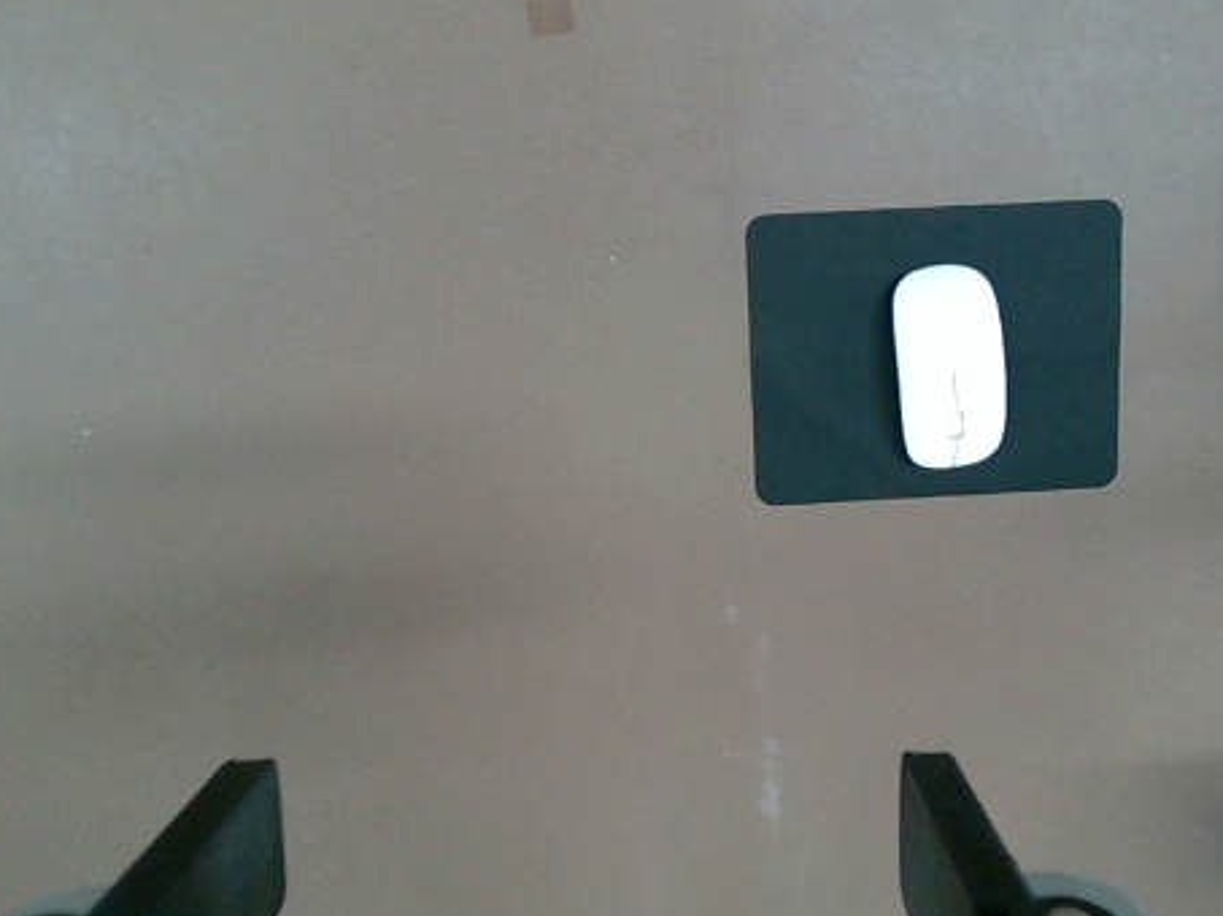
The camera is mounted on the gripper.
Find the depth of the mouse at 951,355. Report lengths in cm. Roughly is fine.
57 centimeters
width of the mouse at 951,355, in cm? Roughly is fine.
6 centimeters
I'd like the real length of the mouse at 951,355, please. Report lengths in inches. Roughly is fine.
4 inches
